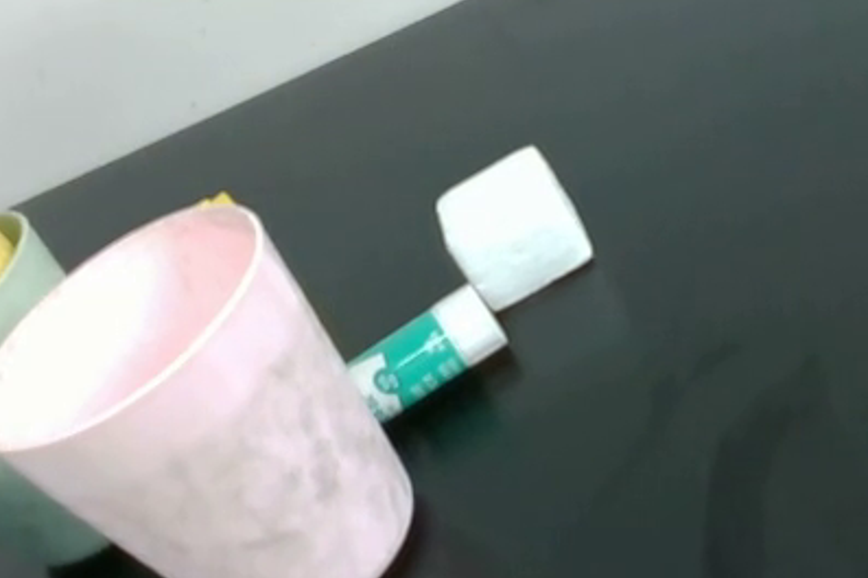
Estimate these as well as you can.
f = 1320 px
After a left-right flip of the image, is the pink cup to the right or left of the white block near column 512, row 224?

right

Want the pink cup farther from the image centre? Push it from which side, left or right?

right

Which of the pink cup or the white block near column 512, row 224 has the larger y coordinate if y increases upward in the image?

the white block

If you cropped rows off the top of the photo one at a time, which of the white block near column 512, row 224 or the pink cup would disappear first?

the white block

